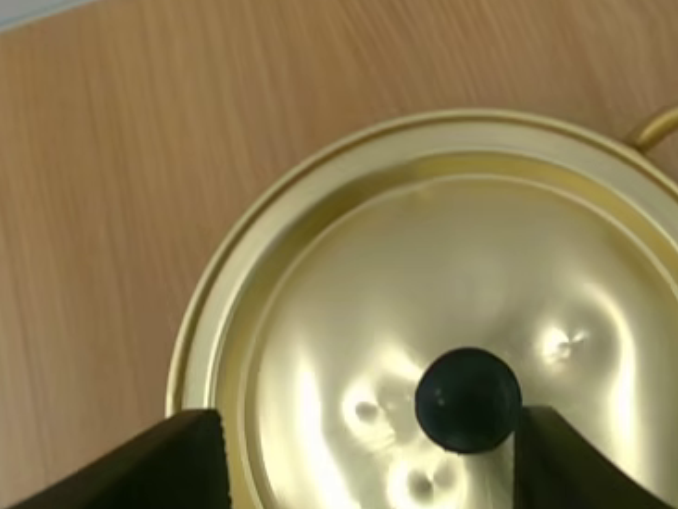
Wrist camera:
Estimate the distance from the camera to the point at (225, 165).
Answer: Depth: 0.302 meters.
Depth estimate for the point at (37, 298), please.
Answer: Roughly 0.314 meters.
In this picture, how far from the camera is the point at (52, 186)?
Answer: Close to 0.320 meters.
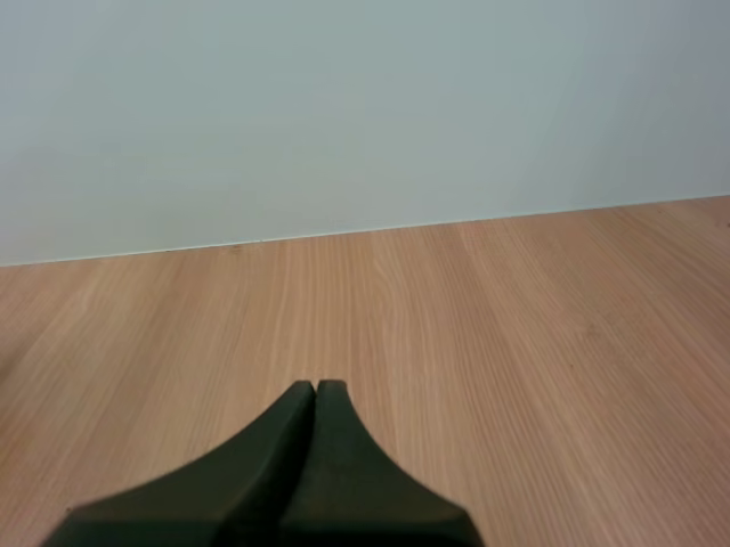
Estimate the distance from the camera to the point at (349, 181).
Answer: Depth: 0.405 meters.
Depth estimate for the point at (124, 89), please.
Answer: Roughly 0.344 meters.
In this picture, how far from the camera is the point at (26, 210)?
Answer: Close to 0.401 meters.
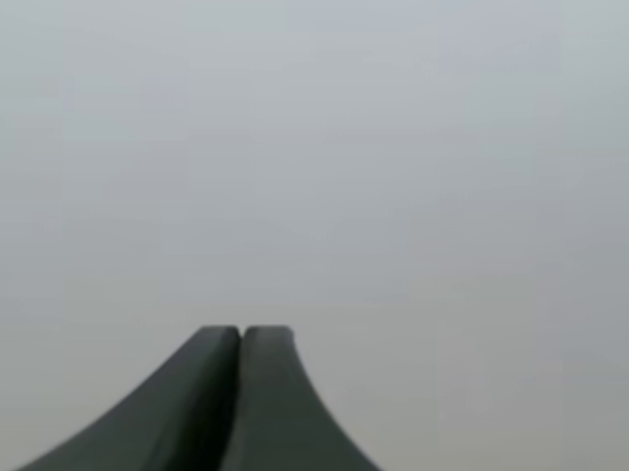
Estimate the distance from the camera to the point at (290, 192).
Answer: Depth: 0.433 meters.
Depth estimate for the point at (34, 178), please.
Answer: Roughly 0.441 meters.
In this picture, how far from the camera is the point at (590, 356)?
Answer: Close to 0.428 meters.
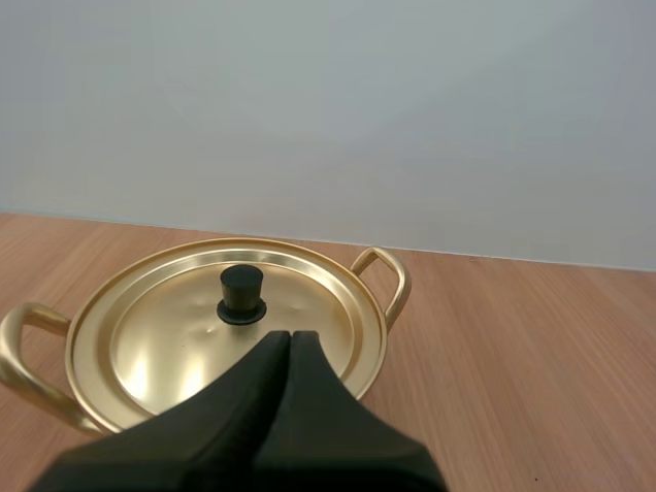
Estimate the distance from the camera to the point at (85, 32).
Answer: Depth: 0.332 meters.
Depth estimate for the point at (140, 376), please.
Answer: Roughly 0.189 meters.
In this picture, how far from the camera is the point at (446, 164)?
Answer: Close to 0.401 meters.
